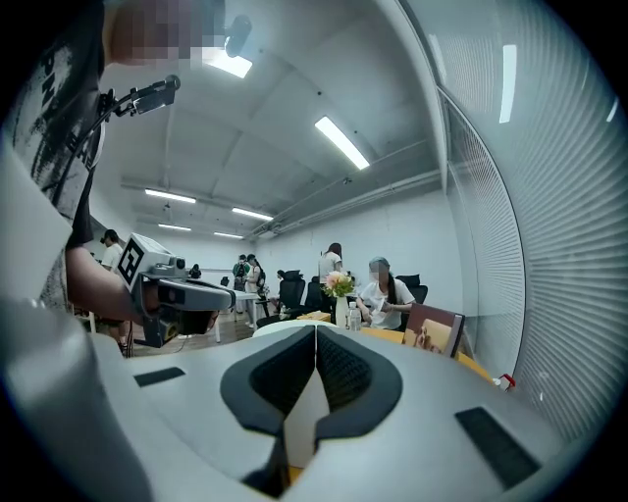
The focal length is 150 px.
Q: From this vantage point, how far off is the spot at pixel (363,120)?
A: From the viewpoint of this photo, the spot at pixel (363,120) is 211.1 cm away.
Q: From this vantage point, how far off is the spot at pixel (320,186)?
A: From the viewpoint of this photo, the spot at pixel (320,186) is 437.4 cm away.
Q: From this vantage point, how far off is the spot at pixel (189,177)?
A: From the viewpoint of this photo, the spot at pixel (189,177) is 313.0 cm away.
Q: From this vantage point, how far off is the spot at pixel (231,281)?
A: From the viewpoint of this photo, the spot at pixel (231,281) is 605.9 cm away.
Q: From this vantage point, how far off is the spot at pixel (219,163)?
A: From the viewpoint of this photo, the spot at pixel (219,163) is 294.7 cm away.
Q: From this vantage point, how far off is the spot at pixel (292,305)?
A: From the viewpoint of this photo, the spot at pixel (292,305) is 211.1 cm away.
